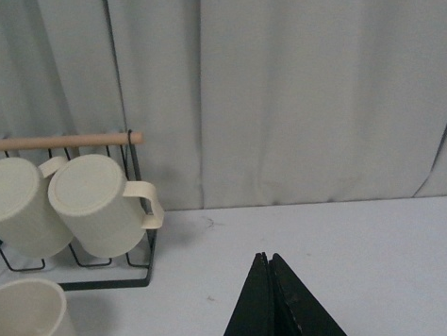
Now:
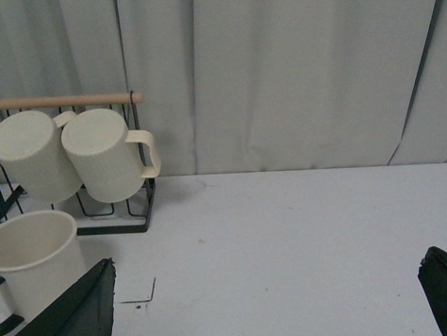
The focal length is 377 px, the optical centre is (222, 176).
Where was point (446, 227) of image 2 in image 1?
out of view
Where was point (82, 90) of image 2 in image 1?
[74, 122]
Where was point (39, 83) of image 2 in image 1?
[24, 118]
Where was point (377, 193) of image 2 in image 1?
[405, 235]
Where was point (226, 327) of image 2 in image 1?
out of view
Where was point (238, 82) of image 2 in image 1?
[250, 114]
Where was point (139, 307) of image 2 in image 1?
out of view
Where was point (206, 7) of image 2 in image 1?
[215, 33]
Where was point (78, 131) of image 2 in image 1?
[68, 184]
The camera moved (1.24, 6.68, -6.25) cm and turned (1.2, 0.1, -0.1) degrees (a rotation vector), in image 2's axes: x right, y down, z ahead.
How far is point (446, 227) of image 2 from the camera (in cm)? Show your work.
Same point in image 1: out of view, so can't triangulate
Depth by eye ~ 51.8 cm
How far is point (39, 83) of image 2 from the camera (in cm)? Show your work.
Same point in image 1: (24, 118)
Lens distortion: small
Corrected for the turn = (24, 118) rotated by (-1.2, -0.1, 0.1) degrees = (24, 126)
Parallax in y = 126 - 83 = 43 px
Pixels from centre = 126 - 176 = -50 px
Depth = (focal length * move down - pixels from centre * move ahead) / parallax = (377 * 6.68 - (-50) * (-6.25)) / 43 = (2518.36 - 312.5) / 43 = 2205.86 / 43 = 51.3 cm
